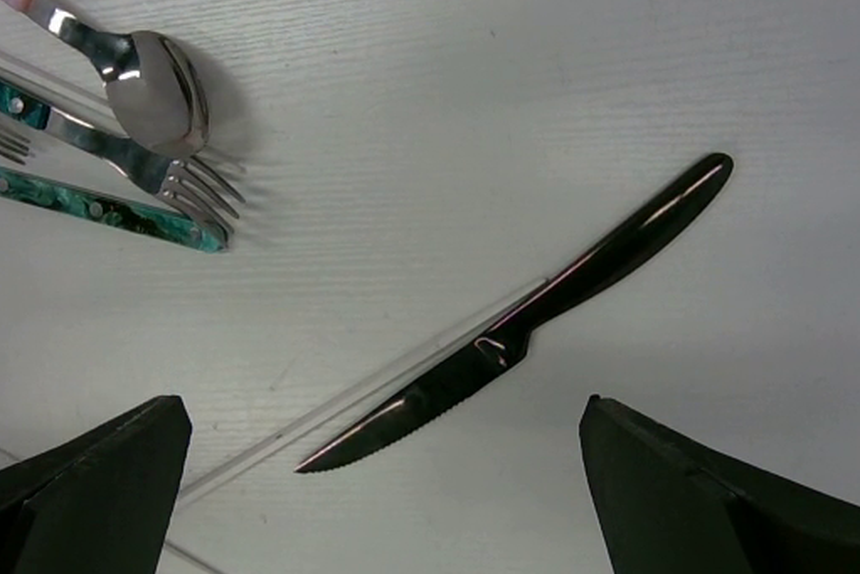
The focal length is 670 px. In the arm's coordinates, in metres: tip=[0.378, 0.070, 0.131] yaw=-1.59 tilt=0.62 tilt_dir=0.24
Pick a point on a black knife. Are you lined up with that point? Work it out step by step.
Black knife: at (520, 318)
Where the gripper would land if it went straight down: (441, 290)
Offset right in the picture ≈ 0.032 m
Offset up in the picture ≈ -0.010 m
Picture right, in the arm's axes = (cos(yaw), sin(yaw)) = (cos(-1.59), sin(-1.59)) = (-0.019, -1.000)
Picture up, in the arm's axes = (-sin(yaw), cos(yaw)) = (1.000, -0.019)
Move = offset right × picture right + offset up × picture up = 0.032 × (-0.019, -1.000) + (-0.010) × (1.000, -0.019) = (-0.011, -0.032) m
Goal = tip + move = (0.378, 0.070) + (-0.011, -0.032) = (0.367, 0.038) m
Distance to move = √((-0.011)² + (-0.032)²) = 0.034 m
Lined up (within 0.02 m)? 0.034 ≥ 0.02, so no
